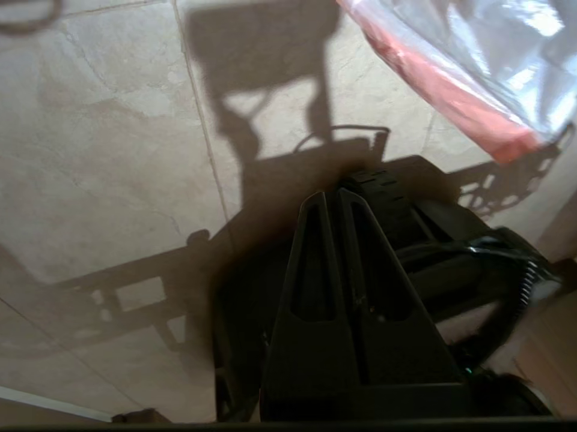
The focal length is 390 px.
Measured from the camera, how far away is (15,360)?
61.4 cm

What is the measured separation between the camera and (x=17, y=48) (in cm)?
32.1

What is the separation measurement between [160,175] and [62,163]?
0.10 meters

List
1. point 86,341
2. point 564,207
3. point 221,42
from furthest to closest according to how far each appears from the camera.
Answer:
point 564,207
point 86,341
point 221,42

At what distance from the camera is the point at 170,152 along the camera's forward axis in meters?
0.44

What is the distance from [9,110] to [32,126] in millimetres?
22

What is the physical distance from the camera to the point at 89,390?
30.53 inches

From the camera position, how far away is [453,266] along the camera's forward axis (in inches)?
16.30

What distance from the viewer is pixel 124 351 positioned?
0.71m

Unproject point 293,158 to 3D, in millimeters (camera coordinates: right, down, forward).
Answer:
(6, -75, 511)

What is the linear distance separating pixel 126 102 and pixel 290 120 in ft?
0.59

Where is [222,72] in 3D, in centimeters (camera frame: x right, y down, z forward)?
(-6.7, -14.3, 39.4)

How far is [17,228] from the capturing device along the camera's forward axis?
44.6 cm

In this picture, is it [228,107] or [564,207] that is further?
[564,207]

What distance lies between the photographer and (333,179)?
56.9 cm

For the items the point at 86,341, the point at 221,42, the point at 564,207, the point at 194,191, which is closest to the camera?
the point at 221,42

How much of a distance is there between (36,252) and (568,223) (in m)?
1.19

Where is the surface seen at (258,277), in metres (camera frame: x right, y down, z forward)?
(-0.044, 0.089, 0.560)

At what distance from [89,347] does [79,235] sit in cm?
27.9

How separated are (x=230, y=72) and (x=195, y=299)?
409 millimetres

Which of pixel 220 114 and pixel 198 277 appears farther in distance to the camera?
pixel 198 277

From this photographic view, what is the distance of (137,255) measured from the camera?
0.54 metres

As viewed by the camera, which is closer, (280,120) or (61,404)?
(280,120)
